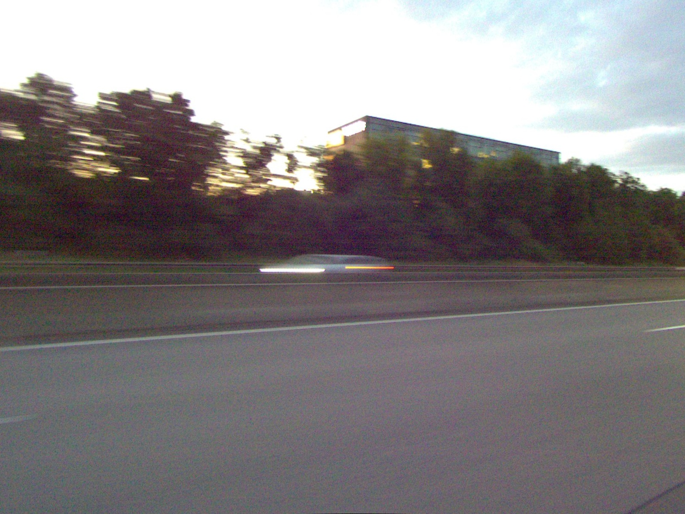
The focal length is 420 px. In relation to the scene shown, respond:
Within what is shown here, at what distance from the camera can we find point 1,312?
7.19m

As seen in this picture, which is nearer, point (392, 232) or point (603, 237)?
point (392, 232)

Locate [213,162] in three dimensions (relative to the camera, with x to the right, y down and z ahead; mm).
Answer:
(-9559, -6760, 32000)

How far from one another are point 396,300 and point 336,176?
1403 inches

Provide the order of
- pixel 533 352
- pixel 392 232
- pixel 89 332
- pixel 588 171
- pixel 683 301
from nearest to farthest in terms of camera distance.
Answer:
pixel 533 352 → pixel 89 332 → pixel 683 301 → pixel 392 232 → pixel 588 171

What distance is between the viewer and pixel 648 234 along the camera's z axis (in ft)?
212

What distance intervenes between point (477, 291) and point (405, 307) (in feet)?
9.16

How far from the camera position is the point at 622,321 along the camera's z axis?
10.3 m

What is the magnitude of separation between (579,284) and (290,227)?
24604 millimetres

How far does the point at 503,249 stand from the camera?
50774 mm

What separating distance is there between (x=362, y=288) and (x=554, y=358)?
5.08 metres

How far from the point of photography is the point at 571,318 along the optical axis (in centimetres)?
1075

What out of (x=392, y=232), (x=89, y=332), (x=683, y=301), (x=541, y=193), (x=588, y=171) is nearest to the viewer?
(x=89, y=332)

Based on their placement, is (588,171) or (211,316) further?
(588,171)

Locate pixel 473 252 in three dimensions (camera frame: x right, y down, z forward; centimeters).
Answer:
(1483, -51, 4700)

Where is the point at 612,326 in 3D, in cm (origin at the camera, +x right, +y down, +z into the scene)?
(624, 155, 946)

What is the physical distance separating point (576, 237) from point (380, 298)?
181 feet

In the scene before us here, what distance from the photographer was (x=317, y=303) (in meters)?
9.87

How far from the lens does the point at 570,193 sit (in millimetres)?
57806

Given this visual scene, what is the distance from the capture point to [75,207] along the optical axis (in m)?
34.2

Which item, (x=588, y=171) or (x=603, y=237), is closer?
(x=603, y=237)

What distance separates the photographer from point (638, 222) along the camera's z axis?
2595 inches

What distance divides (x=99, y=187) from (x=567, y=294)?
31.6 meters
